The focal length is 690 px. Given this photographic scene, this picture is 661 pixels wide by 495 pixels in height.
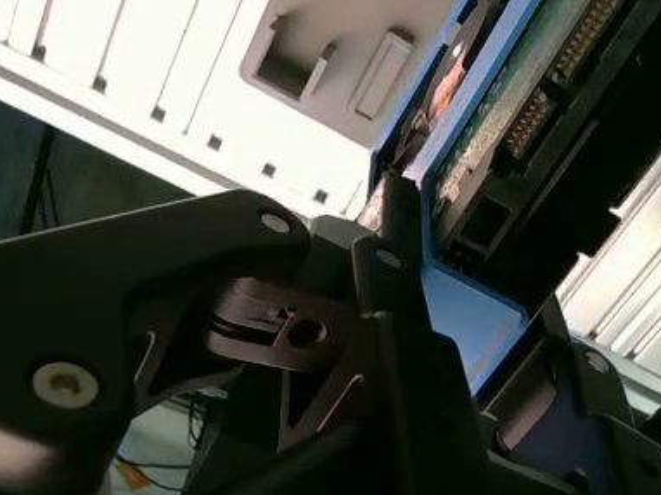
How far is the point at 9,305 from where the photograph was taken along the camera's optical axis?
8.0cm

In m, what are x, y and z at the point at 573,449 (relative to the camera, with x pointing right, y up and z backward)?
(0.039, -0.033, -0.105)

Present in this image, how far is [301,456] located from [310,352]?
1.29 inches

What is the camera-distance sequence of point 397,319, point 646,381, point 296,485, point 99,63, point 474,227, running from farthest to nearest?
point 646,381 → point 99,63 → point 474,227 → point 397,319 → point 296,485

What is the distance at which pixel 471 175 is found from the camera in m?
0.141

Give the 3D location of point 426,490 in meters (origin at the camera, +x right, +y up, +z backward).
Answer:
(0.011, -0.027, -0.073)

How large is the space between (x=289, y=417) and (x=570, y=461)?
0.149 feet

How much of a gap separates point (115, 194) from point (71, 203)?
0.093m

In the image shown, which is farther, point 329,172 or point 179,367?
point 329,172

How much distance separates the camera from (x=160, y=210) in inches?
4.20

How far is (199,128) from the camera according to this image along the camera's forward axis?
0.476 metres

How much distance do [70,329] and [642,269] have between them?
1.588 ft

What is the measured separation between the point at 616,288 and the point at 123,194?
3.591 ft

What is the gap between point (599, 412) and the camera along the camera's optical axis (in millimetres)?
110

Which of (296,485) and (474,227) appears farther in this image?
(474,227)

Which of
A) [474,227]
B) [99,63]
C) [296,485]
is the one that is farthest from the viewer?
[99,63]

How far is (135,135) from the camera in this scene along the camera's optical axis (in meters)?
0.486

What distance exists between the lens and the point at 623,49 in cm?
12.1

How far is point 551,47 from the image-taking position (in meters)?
0.127

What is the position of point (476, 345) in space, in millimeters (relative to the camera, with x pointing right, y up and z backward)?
(31, -20, -140)

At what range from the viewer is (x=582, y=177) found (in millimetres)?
130
